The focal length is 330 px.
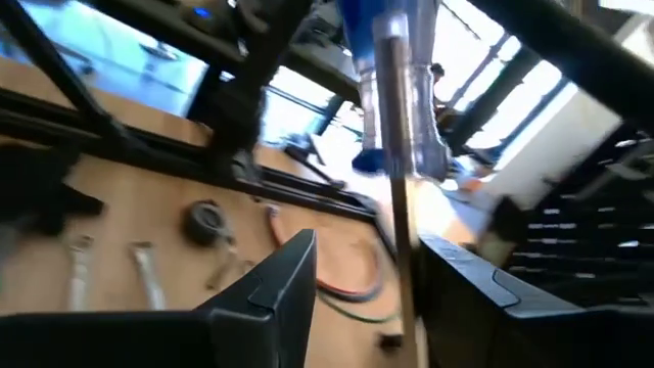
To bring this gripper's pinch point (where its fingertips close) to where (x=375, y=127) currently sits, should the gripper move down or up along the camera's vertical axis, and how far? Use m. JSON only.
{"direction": "up", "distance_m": 0.035}

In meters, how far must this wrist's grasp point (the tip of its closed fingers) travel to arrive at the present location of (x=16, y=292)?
0.348

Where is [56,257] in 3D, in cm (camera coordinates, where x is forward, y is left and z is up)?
(32.7, 27.6, -7.2)

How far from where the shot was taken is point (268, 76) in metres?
0.486

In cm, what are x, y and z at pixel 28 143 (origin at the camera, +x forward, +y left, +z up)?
(40.6, 37.8, 5.1)

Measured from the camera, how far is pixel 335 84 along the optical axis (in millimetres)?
881

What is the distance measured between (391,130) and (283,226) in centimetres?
50.1

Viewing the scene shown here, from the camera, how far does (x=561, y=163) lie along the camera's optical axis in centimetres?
427.5

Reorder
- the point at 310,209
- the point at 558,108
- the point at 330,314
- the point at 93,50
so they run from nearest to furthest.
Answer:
1. the point at 330,314
2. the point at 310,209
3. the point at 93,50
4. the point at 558,108

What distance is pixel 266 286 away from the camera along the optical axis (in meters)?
0.067

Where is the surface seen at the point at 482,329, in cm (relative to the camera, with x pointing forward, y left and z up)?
(6.3, -2.9, -2.8)

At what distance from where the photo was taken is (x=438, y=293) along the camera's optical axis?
0.082m

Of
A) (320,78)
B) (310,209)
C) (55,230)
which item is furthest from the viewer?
(320,78)

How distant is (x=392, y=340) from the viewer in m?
0.494

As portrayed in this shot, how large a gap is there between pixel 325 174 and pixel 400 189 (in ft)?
2.214

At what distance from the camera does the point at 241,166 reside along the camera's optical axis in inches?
22.87

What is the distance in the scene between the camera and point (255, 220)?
1.777 feet

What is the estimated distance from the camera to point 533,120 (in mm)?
4440

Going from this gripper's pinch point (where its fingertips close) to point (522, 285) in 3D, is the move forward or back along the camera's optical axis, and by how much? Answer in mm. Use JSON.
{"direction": "back", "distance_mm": 43}

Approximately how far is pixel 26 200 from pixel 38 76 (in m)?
0.296

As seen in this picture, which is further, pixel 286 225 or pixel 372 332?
pixel 286 225

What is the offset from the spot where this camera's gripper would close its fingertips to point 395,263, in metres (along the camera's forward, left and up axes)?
(0.569, -0.120, -0.142)

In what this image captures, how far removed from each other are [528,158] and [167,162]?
490.0 cm

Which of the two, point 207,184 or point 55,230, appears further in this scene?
point 207,184

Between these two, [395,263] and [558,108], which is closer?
[395,263]

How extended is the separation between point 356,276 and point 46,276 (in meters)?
0.418

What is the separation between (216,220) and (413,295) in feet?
1.294
